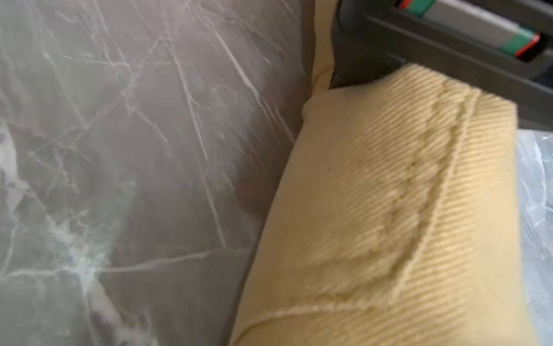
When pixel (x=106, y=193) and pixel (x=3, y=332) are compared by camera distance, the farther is pixel (x=106, y=193).
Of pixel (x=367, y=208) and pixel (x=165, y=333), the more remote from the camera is pixel (x=165, y=333).
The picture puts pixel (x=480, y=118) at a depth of 4in.
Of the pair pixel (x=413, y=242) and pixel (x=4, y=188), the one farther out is pixel (x=4, y=188).
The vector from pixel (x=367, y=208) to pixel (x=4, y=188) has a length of 4in.
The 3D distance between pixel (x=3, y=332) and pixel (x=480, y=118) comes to 6in.
